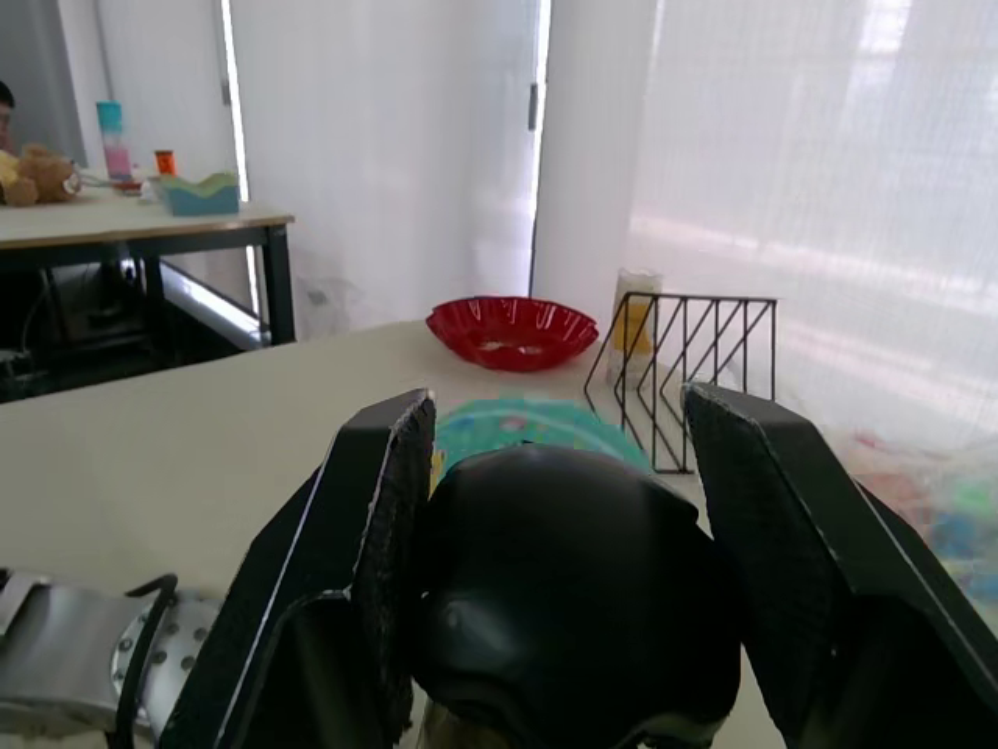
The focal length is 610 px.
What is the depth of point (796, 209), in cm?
77.2
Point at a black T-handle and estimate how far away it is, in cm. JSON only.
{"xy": [569, 576], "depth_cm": 7.0}
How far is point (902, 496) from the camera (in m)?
0.523
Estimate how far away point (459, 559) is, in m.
0.073
